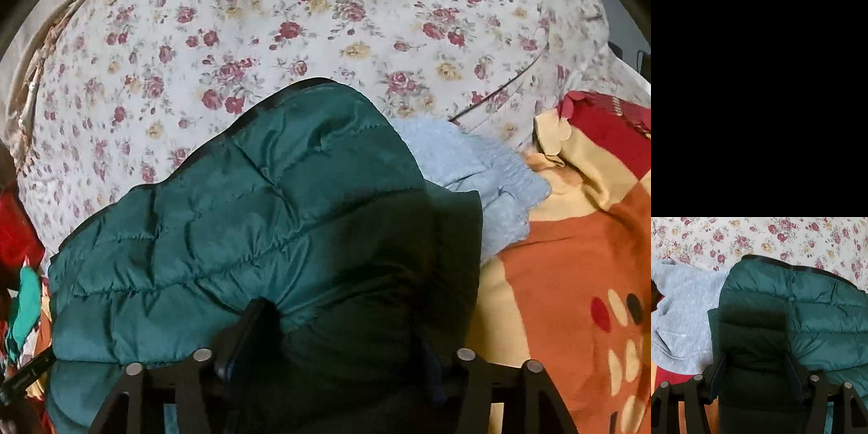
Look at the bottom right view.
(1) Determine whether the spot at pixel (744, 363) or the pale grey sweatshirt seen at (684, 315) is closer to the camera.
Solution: The spot at pixel (744, 363)
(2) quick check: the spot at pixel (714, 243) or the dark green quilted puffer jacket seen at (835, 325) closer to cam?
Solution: The dark green quilted puffer jacket seen at (835, 325)
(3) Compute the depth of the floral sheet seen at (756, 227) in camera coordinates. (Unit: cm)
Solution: Approx. 21.7 cm
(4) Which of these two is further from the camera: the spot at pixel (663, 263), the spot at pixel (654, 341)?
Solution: The spot at pixel (663, 263)
